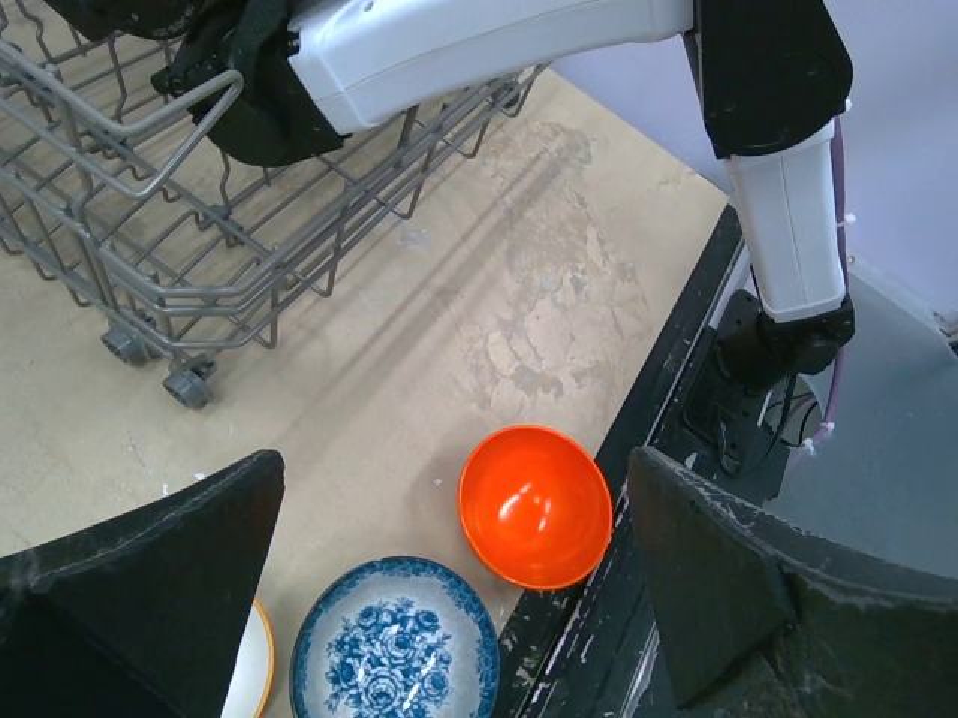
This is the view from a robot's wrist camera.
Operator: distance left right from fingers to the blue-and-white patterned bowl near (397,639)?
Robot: left 49 millimetres
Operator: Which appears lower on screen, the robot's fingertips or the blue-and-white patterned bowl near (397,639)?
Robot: the blue-and-white patterned bowl near (397,639)
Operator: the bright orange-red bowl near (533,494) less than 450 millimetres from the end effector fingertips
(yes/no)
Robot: yes
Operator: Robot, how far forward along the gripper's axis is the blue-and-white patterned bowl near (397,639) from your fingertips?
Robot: 40 millimetres
